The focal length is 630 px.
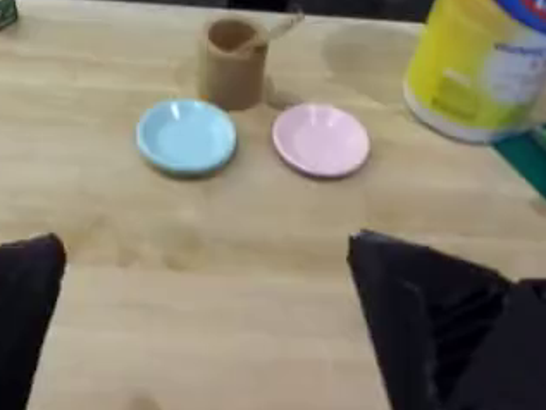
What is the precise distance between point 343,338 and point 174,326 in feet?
0.366

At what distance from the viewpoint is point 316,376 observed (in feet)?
1.326

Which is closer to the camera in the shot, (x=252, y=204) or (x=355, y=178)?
(x=252, y=204)

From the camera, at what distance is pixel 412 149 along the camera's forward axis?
0.545 m

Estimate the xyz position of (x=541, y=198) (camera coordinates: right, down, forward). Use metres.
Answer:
(0.212, -0.005, 0.529)

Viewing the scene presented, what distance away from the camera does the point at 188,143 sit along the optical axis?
499mm

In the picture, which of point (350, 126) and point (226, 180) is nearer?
point (226, 180)

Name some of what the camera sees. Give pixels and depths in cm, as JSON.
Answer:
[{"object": "pink dish", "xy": [321, 142], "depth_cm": 52.5}, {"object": "cup", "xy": [231, 61], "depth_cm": 50.1}, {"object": "blue dish", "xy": [186, 135], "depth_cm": 50.4}, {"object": "wipes bottle", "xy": [514, 14], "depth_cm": 46.1}]

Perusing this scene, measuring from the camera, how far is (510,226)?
1.662 feet

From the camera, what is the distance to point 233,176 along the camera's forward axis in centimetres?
49.7

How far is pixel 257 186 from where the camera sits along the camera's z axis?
0.493 meters

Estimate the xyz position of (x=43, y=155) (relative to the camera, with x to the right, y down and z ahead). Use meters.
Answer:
(-0.181, -0.039, 0.481)

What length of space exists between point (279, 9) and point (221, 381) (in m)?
1.313

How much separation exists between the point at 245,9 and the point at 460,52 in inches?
44.68

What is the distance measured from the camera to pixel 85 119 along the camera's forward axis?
511mm

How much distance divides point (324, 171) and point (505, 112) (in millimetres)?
156

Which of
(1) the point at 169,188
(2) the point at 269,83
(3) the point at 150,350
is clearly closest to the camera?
(3) the point at 150,350

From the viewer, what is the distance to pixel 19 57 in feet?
1.794
